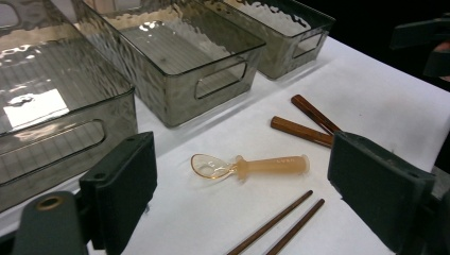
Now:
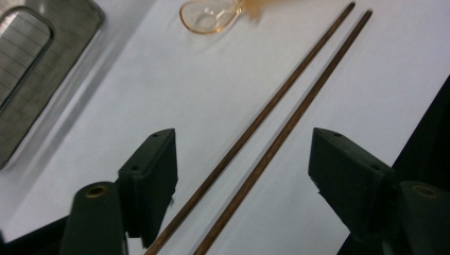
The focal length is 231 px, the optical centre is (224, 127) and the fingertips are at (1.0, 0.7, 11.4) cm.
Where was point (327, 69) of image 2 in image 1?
[289, 233]
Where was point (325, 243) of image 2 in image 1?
out of view
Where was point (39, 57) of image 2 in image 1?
[78, 153]
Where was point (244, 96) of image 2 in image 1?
[219, 234]
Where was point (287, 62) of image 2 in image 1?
[259, 217]
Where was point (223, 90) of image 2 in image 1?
[203, 224]
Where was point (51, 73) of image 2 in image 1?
[77, 165]
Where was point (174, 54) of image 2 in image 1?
[175, 184]
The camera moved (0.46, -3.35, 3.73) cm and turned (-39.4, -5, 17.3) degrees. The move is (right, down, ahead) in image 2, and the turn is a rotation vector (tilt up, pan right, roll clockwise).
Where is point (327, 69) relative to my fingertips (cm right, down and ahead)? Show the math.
In image 1: (289, 233)
Lens distortion: small
With the camera's turn undone = (289, 233) rotated by (39.4, 5, -17.3) degrees = (313, 42)
Parallax in y = 42 - 69 = -27 px
Pixels from centre = 42 - 127 = -85 px
Depth = (focal length * move down - pixels from centre * move ahead) / parallax = (231 * (-3.35) - (-85) * 3.73) / (-27) = (-773.85 - (-317.05)) / (-27) = -456.8 / (-27) = 16.9 cm
Right of the camera = (x - centre x) * depth / focal length = (327 - 224) * 16.9 / 231 = 7.5 cm
Down from the camera = (y - centre y) * depth / focal length = (69 - 127) * 16.9 / 231 = -4.2 cm
From the fingertips = (right, down, depth) - fingertips = (7.5, -4.2, 16.9) - (1.0, 0.7, 11.4) = (6.5, -4.9, 5.5) cm
Between the fingers? no
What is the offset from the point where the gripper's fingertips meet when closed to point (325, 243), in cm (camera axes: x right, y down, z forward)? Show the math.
In image 1: out of view, so can't triangulate
Estimated depth: about 16.6 cm
Right of the camera = (x - centre x) * depth / focal length = (325 - 224) * 16.6 / 231 = 7.3 cm
Down from the camera = (y - centre y) * depth / focal length = (243 - 127) * 16.6 / 231 = 8.3 cm
From the fingertips = (right, down, depth) - fingertips = (7.3, 8.3, 16.6) - (1.0, 0.7, 11.4) = (6.3, 7.6, 5.2) cm
Between the fingers? no
